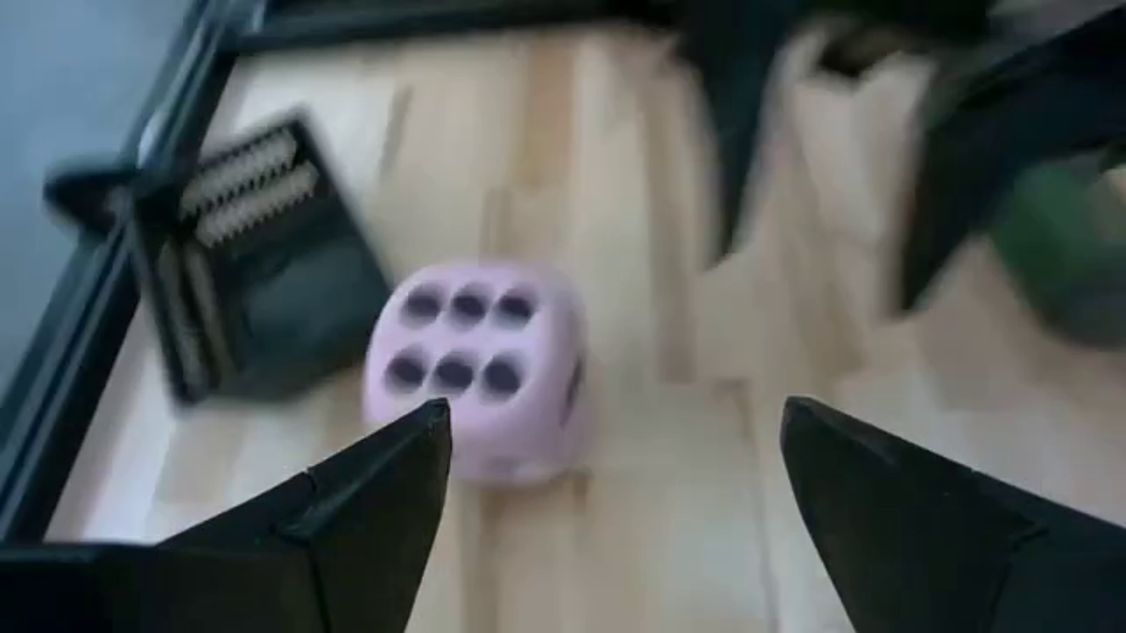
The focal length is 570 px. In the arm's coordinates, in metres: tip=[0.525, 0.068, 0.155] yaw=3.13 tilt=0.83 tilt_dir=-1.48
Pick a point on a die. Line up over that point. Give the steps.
Die: at (470, 366)
Where the gripper would land: (637, 532)
Offset right in the picture ≈ -0.059 m
Offset up in the picture ≈ 0.052 m
Picture right, in the arm's axes = (cos(yaw), sin(yaw)) = (cos(3.13), sin(3.13)) = (-1.000, 0.012)
Picture up, in the arm's axes = (-sin(yaw), cos(yaw)) = (-0.012, -1.000)
Move = offset right × picture right + offset up × picture up = -0.059 × (-1.000, 0.012) + 0.052 × (-0.012, -1.000) = (0.058, -0.053) m
New position = tip + move = (0.525, 0.068) + (0.058, -0.053) = (0.583, 0.015) m
Length of the move = √(0.058² + (-0.053)²) = 0.079 m
Lined up before the move (within 0.02 m)? 0.079 ≥ 0.02, so no
